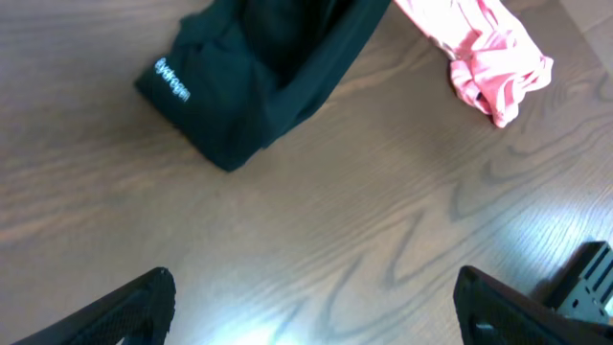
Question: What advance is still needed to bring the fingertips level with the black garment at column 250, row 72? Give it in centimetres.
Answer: 27.3

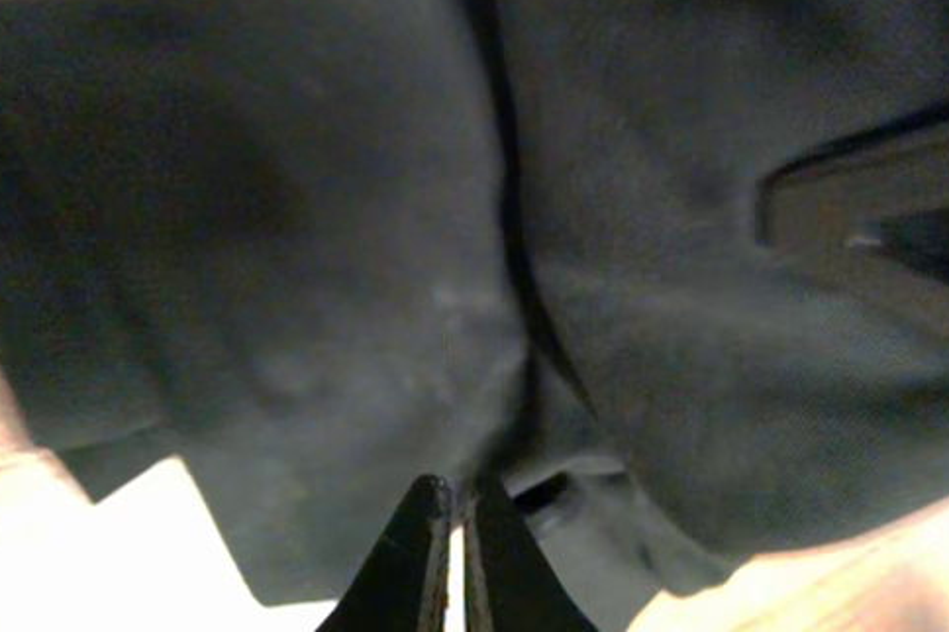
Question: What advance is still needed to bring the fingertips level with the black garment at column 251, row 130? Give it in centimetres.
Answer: 10.8

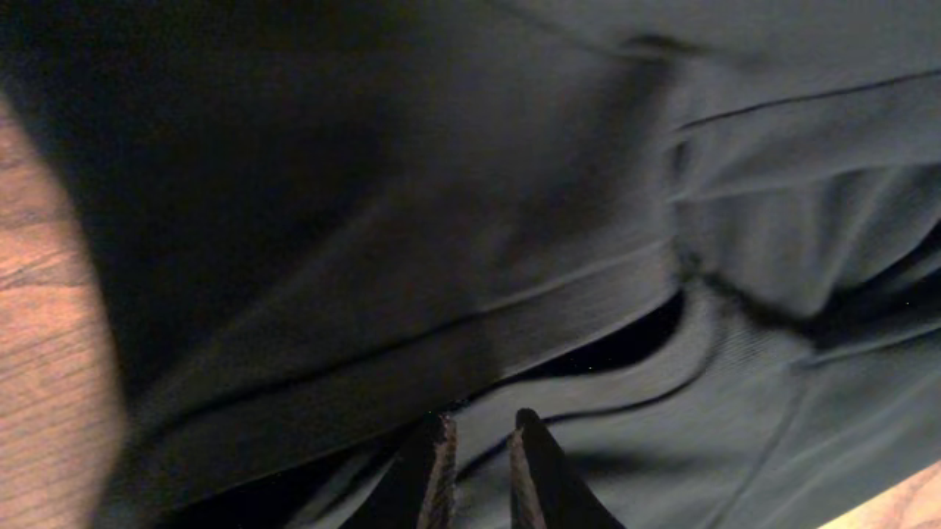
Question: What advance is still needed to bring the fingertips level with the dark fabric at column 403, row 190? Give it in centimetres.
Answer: 6.7

